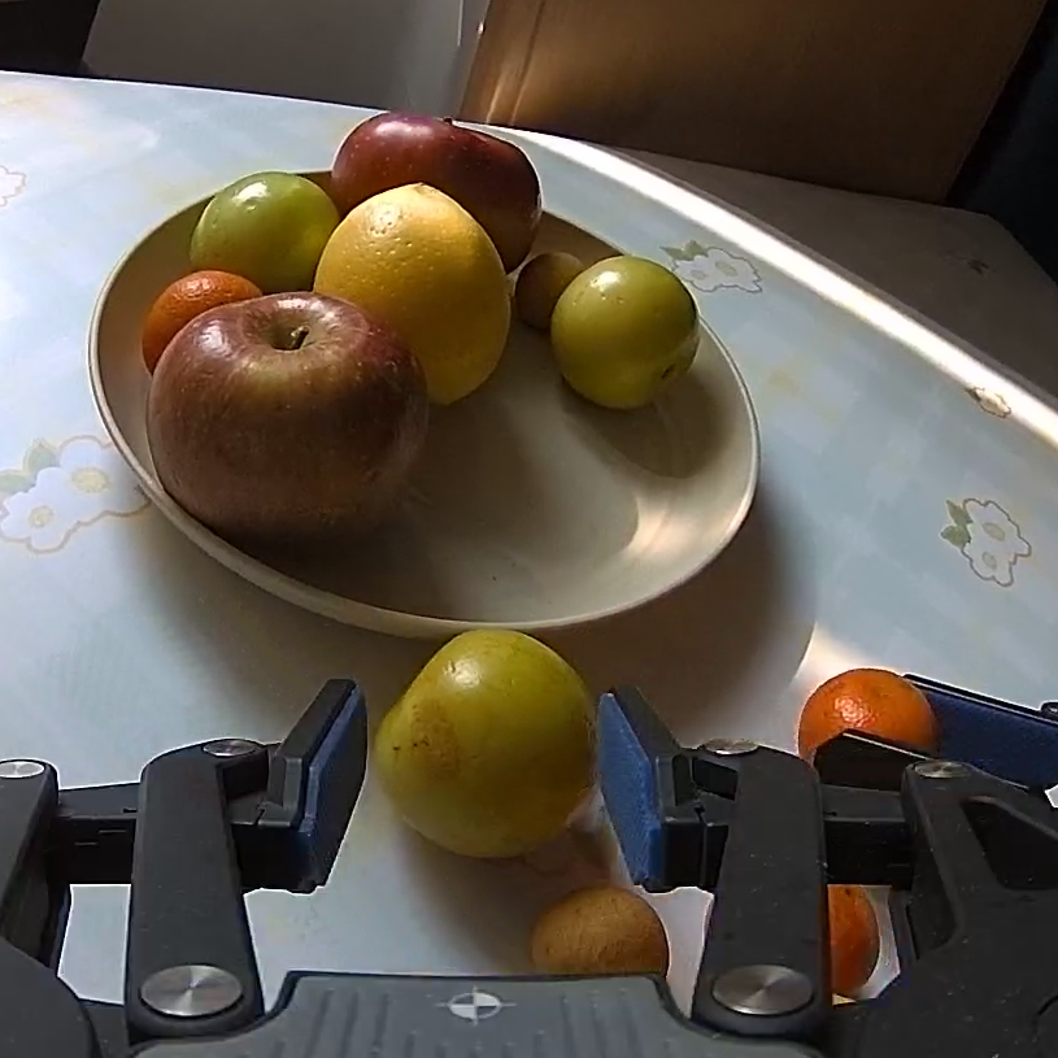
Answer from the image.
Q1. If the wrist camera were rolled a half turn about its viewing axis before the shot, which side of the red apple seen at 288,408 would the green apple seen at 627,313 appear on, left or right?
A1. left

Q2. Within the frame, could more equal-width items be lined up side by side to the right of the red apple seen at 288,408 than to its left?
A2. yes

